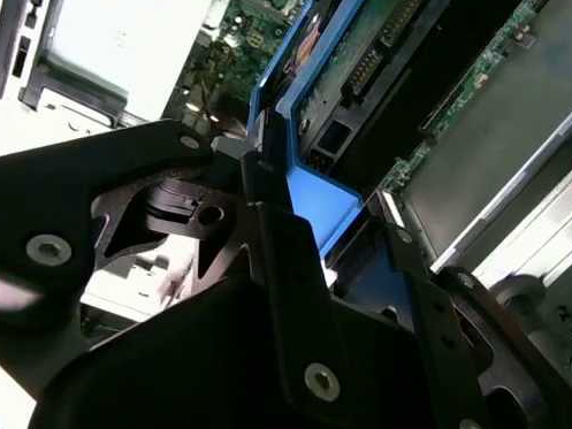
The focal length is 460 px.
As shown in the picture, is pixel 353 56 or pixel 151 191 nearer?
pixel 151 191

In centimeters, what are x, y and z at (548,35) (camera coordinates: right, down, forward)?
(22.4, -15.3, 38.0)

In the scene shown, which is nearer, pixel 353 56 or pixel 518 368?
pixel 518 368

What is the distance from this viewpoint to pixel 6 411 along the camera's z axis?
66 mm

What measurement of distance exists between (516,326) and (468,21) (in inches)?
3.04

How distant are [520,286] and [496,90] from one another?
298 millimetres

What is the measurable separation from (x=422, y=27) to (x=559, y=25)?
338 mm

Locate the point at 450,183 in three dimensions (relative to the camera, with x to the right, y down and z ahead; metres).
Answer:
(0.146, -0.028, 0.405)

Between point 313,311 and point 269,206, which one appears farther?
point 269,206

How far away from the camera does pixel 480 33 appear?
11.5 centimetres

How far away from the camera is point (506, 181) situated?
323mm

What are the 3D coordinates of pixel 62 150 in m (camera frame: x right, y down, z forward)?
(-0.042, -0.012, 0.085)

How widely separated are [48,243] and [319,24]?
0.141 meters

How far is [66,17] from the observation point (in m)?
0.257

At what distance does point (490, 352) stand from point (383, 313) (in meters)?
0.027

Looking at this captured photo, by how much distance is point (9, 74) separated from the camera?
0.868 feet

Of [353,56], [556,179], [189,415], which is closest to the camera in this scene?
[189,415]

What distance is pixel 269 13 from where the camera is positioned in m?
0.392

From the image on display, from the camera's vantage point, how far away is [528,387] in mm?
98

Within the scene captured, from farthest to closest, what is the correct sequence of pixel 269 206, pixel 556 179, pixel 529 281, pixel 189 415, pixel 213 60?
pixel 529 281 > pixel 213 60 > pixel 556 179 > pixel 269 206 > pixel 189 415

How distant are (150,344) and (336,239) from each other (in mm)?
82

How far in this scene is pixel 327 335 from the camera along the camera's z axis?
75 millimetres

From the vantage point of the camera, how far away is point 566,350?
1.817m
